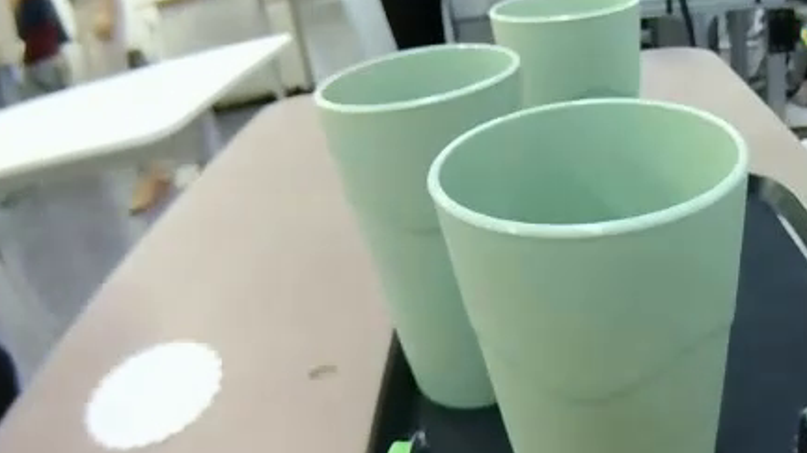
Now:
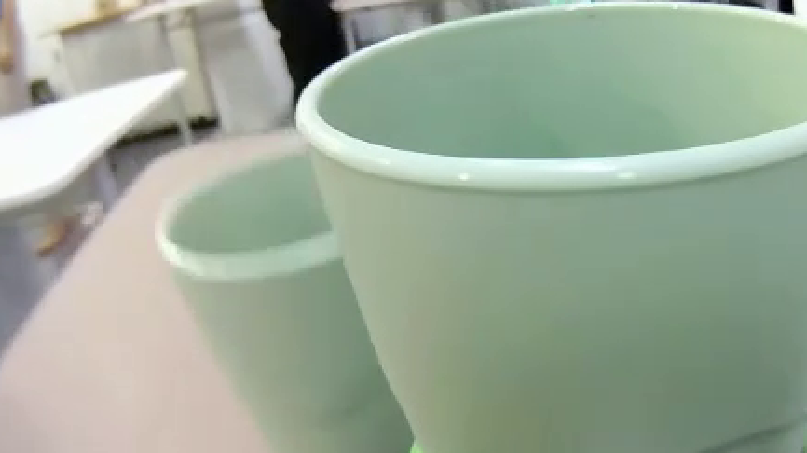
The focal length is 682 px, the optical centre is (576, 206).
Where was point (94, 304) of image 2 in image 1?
[212, 215]
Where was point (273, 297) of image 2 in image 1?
[397, 127]
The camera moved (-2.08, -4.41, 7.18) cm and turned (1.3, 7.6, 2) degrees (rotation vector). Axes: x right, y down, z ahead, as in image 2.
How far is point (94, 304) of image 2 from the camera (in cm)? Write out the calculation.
In image 1: (212, 215)
Lens distortion: too large to triangulate
Estimated depth ≈ 43.8 cm
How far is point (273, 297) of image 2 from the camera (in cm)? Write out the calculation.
In image 1: (397, 127)
Lens distortion: too large to triangulate
Estimated depth ≈ 16.3 cm
